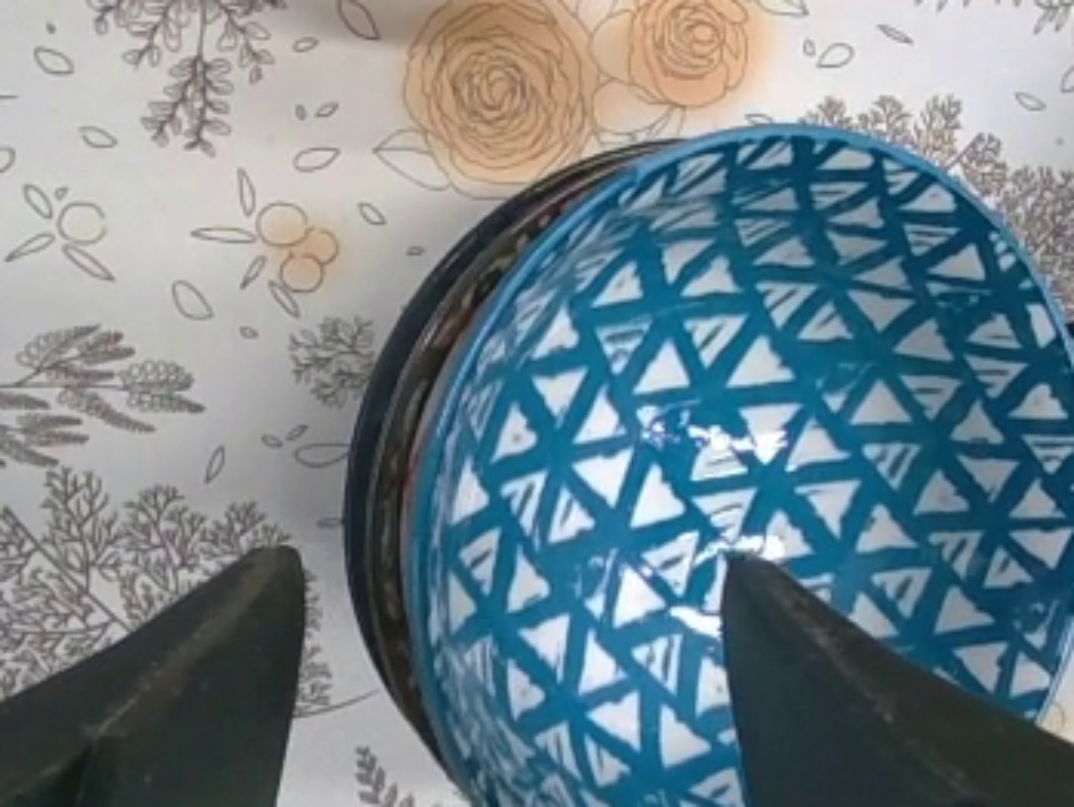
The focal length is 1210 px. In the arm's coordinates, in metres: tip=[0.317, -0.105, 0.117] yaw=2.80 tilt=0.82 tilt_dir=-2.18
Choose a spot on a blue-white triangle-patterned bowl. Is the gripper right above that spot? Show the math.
Blue-white triangle-patterned bowl: at (761, 472)
Spot straight below the gripper: (439, 528)
Offset right in the picture: about 0.064 m
Offset up in the picture: about 0.005 m
Picture right, in the arm's axes = (cos(yaw), sin(yaw)) = (cos(2.80), sin(2.80)) = (-0.942, 0.335)
Picture up, in the arm's axes = (-sin(yaw), cos(yaw)) = (-0.335, -0.942)
Move = offset right * picture right + offset up * picture up = 0.064 * (-0.942, 0.335) + 0.005 * (-0.335, -0.942) = (-0.062, 0.017) m
Target = tip + move = (0.317, -0.105) + (-0.062, 0.017) = (0.255, -0.088) m
Length of the move = sqrt((-0.062)^2 + 0.017^2) = 0.064 m
Lined up (within 0.02 m)? 0.064 >= 0.02, so no
